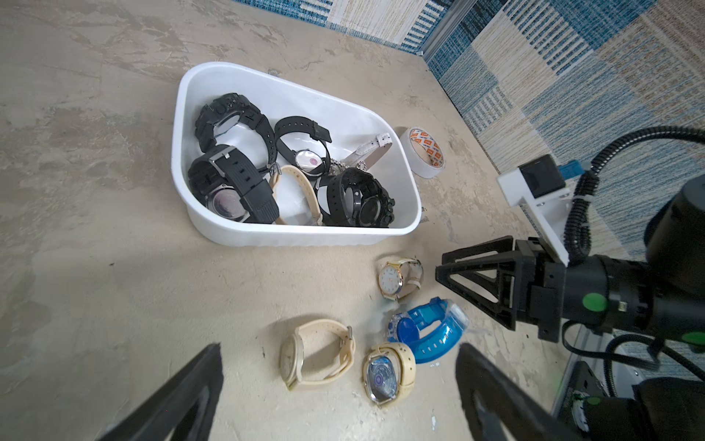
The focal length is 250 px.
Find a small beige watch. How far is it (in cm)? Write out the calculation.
Location: (397, 285)
Edge pixels: (397, 261), (403, 297)
Apparent span = sqrt((403 - 397)^2 + (297 - 261)^2) = 36 px
True span: about 4.0 cm
Depth = focal length * true span / apparent span = 250 * 4.0 / 36 = 27.8 cm
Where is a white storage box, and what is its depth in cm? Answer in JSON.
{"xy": [282, 98], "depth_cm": 27.1}
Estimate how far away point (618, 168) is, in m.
0.474
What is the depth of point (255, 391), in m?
0.186
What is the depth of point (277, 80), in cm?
25.4
